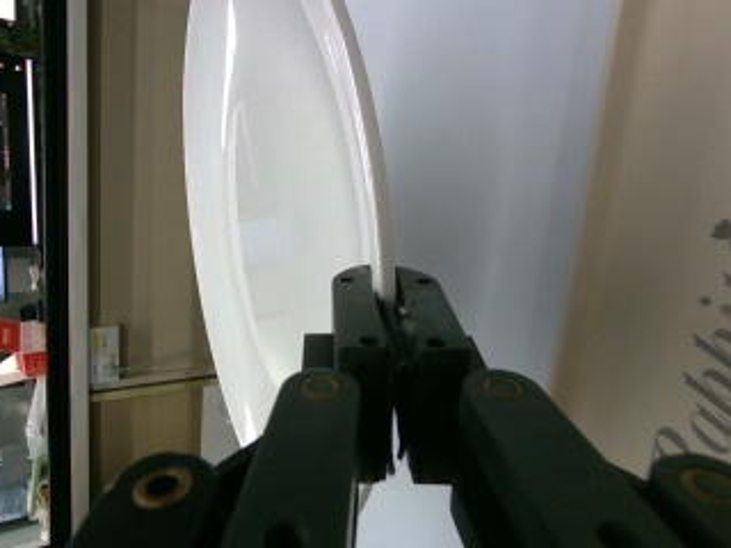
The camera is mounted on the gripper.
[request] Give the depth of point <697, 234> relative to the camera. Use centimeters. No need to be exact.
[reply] 17cm.
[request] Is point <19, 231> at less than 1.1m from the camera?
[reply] No.
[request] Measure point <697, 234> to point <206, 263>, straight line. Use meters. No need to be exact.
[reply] 0.22m.
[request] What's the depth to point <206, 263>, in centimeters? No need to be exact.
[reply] 27cm.
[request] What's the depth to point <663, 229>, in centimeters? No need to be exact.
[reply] 18cm.
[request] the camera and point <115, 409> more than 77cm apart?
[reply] Yes.
